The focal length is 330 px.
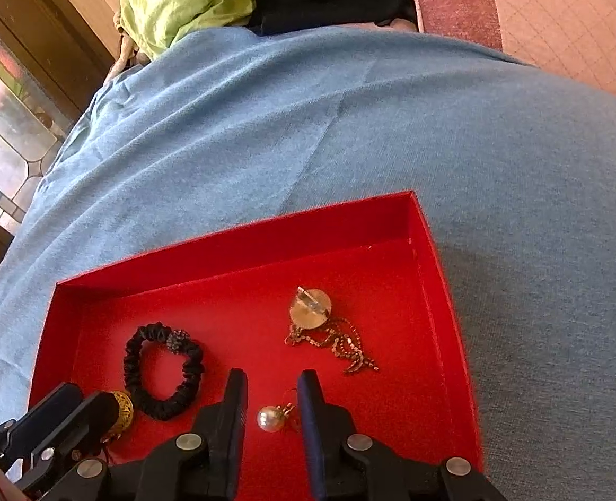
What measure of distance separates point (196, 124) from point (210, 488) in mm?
309

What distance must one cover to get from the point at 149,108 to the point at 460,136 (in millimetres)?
325

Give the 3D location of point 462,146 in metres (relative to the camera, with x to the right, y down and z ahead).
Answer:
(0.110, -0.076, 0.206)

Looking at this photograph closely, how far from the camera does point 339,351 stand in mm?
145

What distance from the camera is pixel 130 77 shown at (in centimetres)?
40.6

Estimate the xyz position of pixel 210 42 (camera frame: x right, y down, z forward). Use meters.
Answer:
(-0.124, -0.299, 0.376)

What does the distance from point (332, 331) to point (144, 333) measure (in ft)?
0.35

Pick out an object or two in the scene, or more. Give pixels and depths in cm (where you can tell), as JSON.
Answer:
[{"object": "round clear stone", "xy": [310, 308]}, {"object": "pearl earring", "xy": [269, 417], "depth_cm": 12.5}]

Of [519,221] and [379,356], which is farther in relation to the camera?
[519,221]

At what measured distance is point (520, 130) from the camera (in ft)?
0.67

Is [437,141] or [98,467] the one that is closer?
[98,467]

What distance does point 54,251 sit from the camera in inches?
9.53

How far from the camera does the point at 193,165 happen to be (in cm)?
25.2

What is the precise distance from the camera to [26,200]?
0.62m

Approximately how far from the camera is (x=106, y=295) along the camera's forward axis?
19.3 cm

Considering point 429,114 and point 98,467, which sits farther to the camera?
point 429,114

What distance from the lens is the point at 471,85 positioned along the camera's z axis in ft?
0.82

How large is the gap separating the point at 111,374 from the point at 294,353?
119mm
